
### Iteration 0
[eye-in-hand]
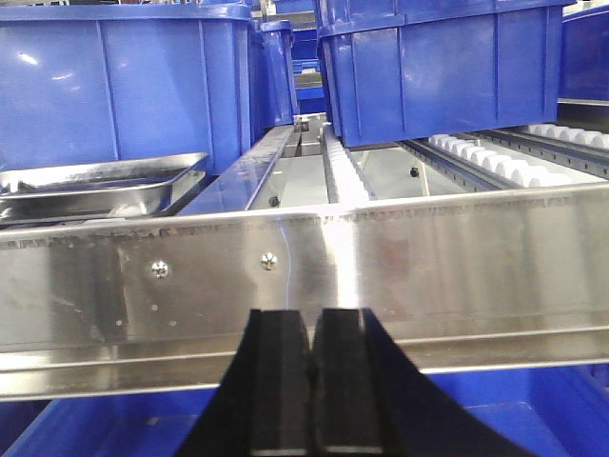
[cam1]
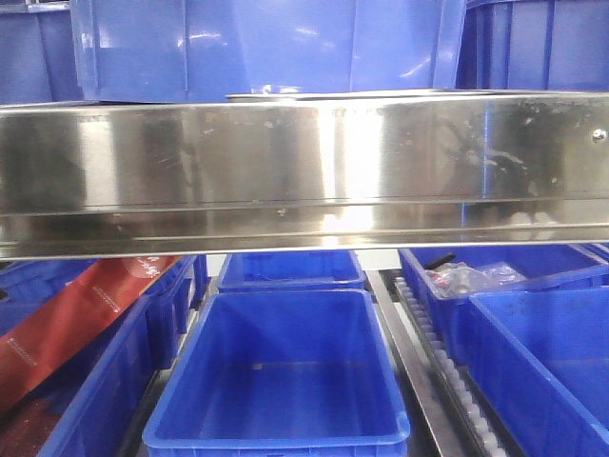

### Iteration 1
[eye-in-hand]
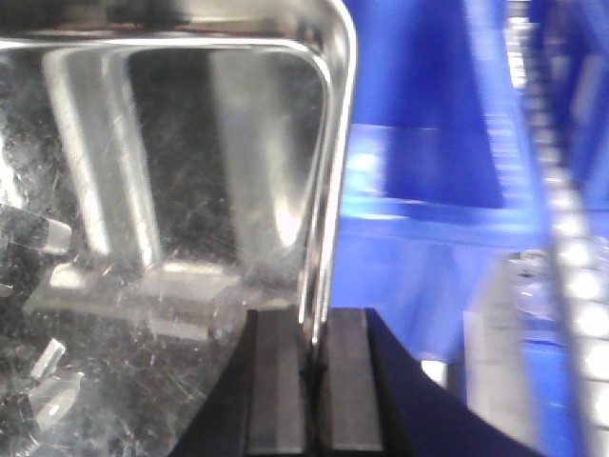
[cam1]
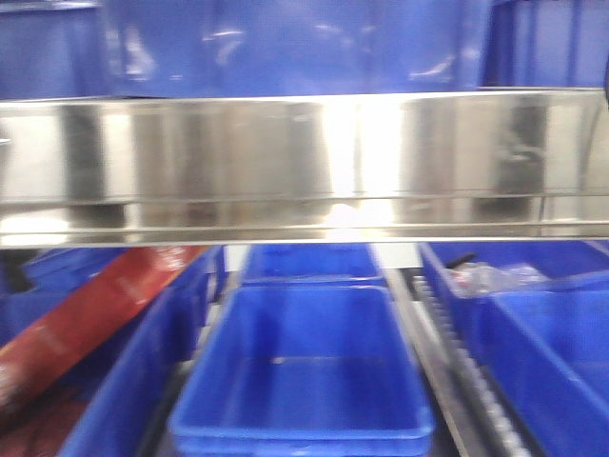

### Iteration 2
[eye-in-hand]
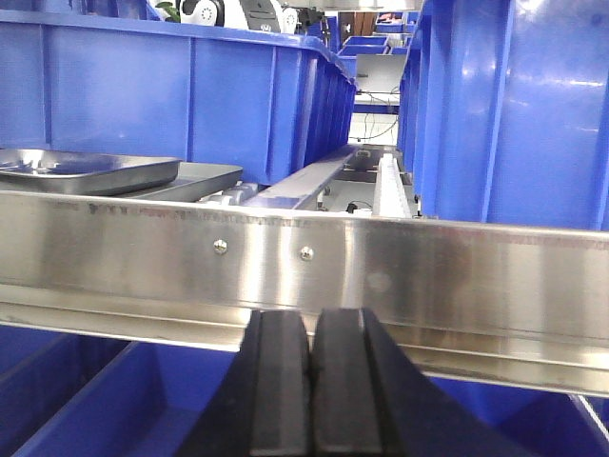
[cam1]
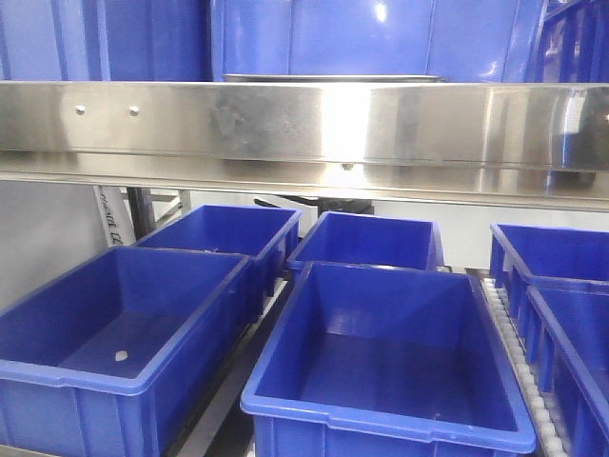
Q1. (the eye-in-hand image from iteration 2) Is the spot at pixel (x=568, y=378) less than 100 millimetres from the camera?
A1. no

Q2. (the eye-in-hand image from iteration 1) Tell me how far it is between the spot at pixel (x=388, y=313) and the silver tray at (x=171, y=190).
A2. It comes to 196 millimetres.

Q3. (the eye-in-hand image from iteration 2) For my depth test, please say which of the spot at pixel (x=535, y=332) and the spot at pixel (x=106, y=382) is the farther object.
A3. The spot at pixel (x=106, y=382) is farther.

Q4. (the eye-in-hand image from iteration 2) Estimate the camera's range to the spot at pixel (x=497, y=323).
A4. The spot at pixel (x=497, y=323) sits about 277 millimetres away.

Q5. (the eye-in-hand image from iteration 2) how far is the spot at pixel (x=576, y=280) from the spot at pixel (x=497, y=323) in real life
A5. approx 49 millimetres

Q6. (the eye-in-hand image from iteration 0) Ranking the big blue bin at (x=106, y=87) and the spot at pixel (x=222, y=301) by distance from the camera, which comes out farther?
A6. It's the big blue bin at (x=106, y=87).

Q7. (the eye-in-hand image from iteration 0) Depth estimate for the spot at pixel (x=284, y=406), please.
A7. 80 millimetres, roughly.

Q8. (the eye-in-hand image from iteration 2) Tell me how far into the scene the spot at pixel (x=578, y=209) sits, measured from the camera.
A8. 287 millimetres or so.

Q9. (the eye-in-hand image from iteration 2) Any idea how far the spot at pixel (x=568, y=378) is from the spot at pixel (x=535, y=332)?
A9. I'd say 38 millimetres.

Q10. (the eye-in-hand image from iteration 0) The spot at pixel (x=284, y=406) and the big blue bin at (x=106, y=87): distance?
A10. Estimated: 475 millimetres.

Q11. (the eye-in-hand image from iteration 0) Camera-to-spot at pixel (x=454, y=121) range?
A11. That's 699 millimetres.

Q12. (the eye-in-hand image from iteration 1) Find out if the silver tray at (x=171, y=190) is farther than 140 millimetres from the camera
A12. yes

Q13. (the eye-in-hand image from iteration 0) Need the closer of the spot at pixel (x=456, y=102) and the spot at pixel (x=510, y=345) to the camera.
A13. That would be the spot at pixel (x=510, y=345).

